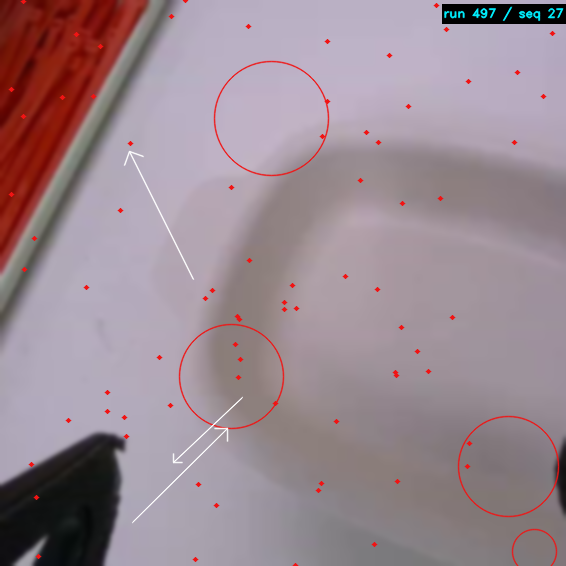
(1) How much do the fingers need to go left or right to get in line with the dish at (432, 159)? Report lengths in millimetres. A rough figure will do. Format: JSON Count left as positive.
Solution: {"left_mm": -37}
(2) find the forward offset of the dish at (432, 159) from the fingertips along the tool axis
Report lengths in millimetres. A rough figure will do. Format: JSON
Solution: {"estimate_mm": 125}
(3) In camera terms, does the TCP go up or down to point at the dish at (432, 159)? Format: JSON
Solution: {"estimate": "up"}
